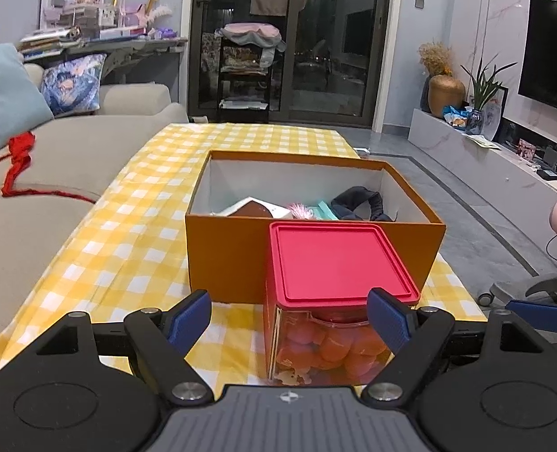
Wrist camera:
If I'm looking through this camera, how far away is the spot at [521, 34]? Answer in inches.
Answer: 56.4 inches.
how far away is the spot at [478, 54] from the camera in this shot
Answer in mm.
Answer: 1900 millimetres.
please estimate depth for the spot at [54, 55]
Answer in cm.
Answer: 118.7 centimetres.
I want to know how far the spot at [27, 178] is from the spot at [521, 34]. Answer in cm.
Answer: 253.3 centimetres.
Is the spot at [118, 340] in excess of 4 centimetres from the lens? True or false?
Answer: True.
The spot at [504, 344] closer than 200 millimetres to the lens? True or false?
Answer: True.
